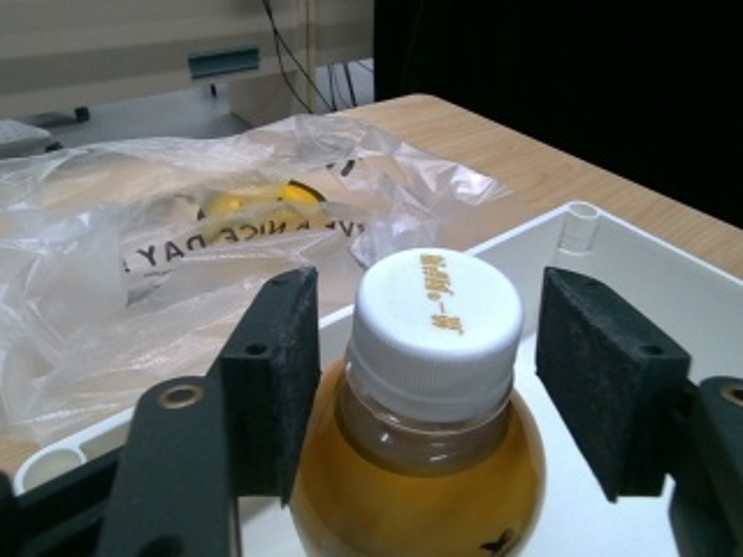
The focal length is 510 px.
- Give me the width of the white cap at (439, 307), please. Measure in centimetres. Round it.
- 3 centimetres
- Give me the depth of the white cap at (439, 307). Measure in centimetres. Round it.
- 9 centimetres
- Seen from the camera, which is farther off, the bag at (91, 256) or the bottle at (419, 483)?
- the bag
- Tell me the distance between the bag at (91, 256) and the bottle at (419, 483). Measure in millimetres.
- 233 millimetres
